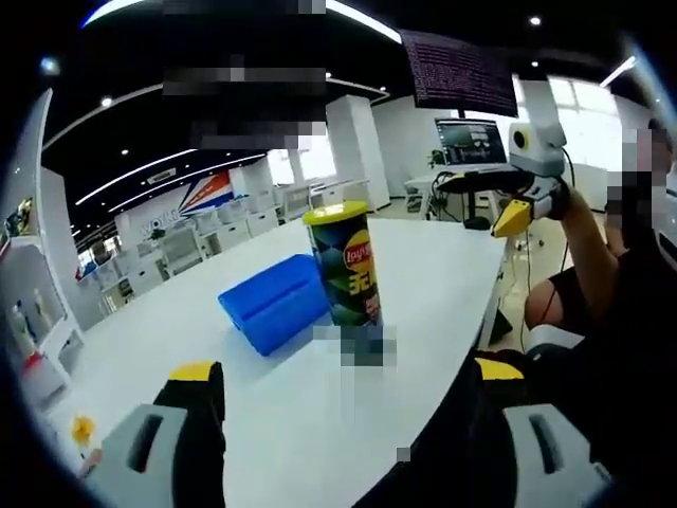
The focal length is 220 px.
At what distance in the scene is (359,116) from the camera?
392.8 centimetres

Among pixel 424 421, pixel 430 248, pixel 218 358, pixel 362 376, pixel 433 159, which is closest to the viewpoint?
pixel 424 421

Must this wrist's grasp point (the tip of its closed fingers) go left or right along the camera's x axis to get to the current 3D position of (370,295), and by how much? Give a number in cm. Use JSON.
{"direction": "right", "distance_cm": 3.1}

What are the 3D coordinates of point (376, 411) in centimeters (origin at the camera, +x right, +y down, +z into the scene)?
(3.4, 17.6, 21.1)

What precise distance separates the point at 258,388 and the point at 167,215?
813.9 cm

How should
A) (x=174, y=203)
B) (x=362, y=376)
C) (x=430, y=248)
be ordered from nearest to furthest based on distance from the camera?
(x=362, y=376), (x=430, y=248), (x=174, y=203)

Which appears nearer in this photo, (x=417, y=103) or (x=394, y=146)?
(x=417, y=103)

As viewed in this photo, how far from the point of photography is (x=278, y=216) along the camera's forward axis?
9.135 ft

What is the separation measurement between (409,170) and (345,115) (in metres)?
1.940

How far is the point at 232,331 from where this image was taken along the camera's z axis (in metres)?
0.407

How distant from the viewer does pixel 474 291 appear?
367 mm

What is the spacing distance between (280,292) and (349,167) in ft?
14.610

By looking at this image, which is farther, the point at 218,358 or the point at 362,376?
the point at 218,358

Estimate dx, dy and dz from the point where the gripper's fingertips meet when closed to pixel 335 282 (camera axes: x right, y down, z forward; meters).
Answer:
(-0.009, -0.025, 0.114)

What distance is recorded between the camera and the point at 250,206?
2502mm

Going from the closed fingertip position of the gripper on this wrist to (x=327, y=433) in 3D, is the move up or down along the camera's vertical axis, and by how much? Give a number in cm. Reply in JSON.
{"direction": "down", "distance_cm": 14.6}

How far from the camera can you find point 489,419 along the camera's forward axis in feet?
0.157

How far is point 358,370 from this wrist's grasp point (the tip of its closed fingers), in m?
0.184

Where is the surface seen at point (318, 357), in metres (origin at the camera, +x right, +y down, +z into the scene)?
(-0.041, 0.151, 0.314)

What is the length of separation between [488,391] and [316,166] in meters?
5.658

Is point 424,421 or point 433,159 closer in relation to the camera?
point 424,421

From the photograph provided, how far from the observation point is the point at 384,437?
176mm

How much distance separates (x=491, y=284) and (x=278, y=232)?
1047 millimetres

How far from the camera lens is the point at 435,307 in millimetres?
360

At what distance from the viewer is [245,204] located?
246.4 centimetres

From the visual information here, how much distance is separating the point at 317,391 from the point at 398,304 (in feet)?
0.702

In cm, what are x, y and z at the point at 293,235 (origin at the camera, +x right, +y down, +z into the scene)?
(-25.1, -10.6, 104.0)
